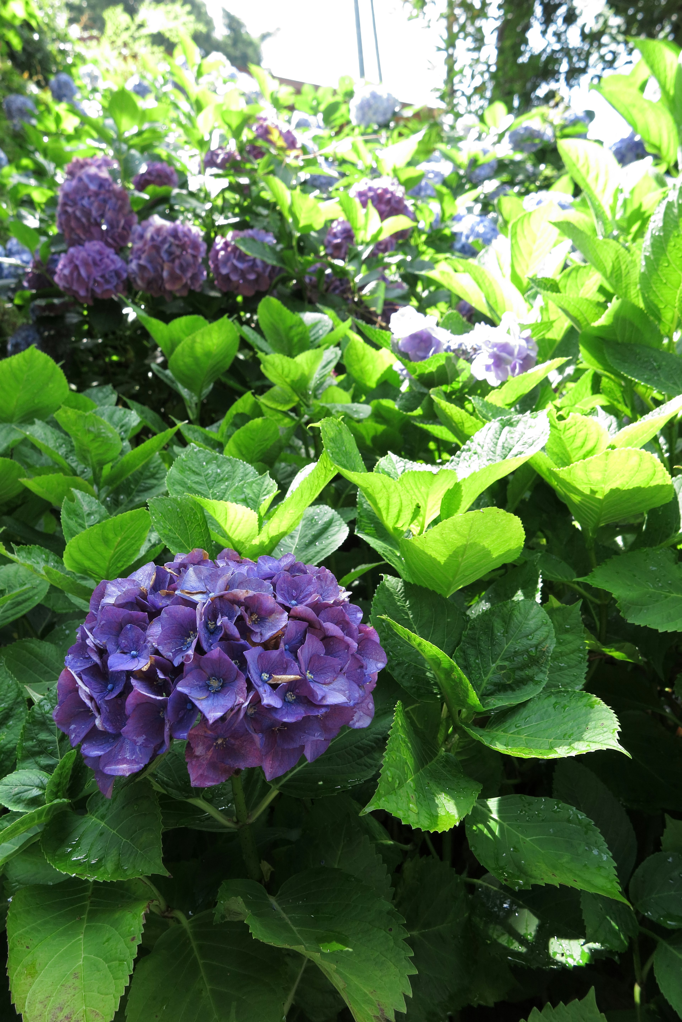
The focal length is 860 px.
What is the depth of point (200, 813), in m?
0.508
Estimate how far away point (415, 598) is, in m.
0.515
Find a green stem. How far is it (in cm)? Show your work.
Location: (245, 831)
Endpoints: (234, 774), (256, 880)
Size in the image = √((256 - 234)² + (880 - 774)²) = 108 px
Real size ≈ 6.6 cm
Distance = focal length · real size / size in the image = 860 · 6.6 / 108 = 52.6 cm
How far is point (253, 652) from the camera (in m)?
0.423
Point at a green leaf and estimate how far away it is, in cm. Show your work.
Location: (540, 844)
Endpoints: (466, 820), (614, 871)
Size in the image = √((614 - 466)² + (871 - 820)²) = 157 px
Real size ≈ 8.3 cm
Distance = focal length · real size / size in the image = 860 · 8.3 / 157 = 45.5 cm
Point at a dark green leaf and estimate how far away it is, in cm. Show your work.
Location: (108, 836)
Endpoints: (45, 855), (159, 821)
Size in the image = √((159 - 45)² + (855 - 821)²) = 119 px
Real size ≈ 6.1 cm
Distance = focal length · real size / size in the image = 860 · 6.1 / 119 = 44.1 cm
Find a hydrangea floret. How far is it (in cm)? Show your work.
Location: (217, 666)
Endpoints: (57, 691), (379, 645)
Size in the image = √((379 - 57)² + (691 - 645)²) = 325 px
Real size ≈ 16.4 cm
Distance = focal length · real size / size in the image = 860 · 16.4 / 325 = 43.4 cm
